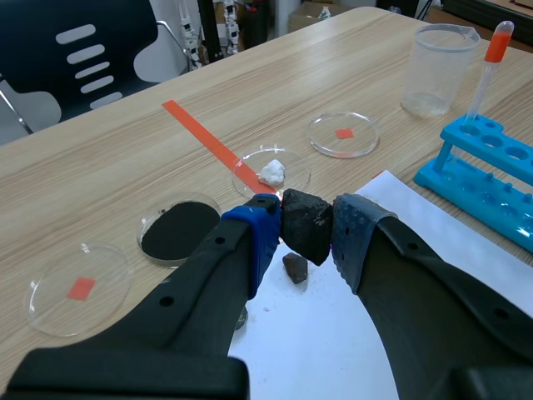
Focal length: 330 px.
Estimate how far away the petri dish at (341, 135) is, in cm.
42.2
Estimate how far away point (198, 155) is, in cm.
41.7
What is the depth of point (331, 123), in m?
0.44
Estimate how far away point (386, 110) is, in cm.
46.0
